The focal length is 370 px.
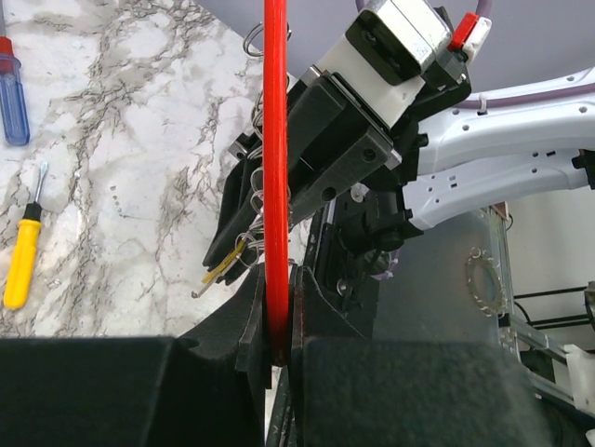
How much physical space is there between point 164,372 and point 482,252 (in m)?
0.958

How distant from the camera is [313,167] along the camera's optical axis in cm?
23.6

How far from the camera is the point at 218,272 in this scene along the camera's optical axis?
0.208 m

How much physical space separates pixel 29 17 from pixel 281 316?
52.4 centimetres

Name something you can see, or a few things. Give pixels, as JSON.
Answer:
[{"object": "red band", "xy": [275, 140]}]

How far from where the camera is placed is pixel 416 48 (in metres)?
0.171

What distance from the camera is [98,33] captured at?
470 mm

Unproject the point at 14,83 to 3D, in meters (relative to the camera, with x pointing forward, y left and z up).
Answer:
(0.374, 0.297, 0.150)

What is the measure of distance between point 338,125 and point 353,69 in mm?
32

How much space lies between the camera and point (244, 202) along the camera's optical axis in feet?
0.761

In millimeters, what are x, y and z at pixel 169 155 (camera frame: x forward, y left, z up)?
(474, 171, 95)

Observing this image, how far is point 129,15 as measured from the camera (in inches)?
19.99

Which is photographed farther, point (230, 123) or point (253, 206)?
point (230, 123)

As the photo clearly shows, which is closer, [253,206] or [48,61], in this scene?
[253,206]

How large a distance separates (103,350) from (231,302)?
68 millimetres

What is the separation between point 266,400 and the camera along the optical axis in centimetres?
9.3

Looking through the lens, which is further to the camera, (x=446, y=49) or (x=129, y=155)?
(x=129, y=155)

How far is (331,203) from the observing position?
622mm
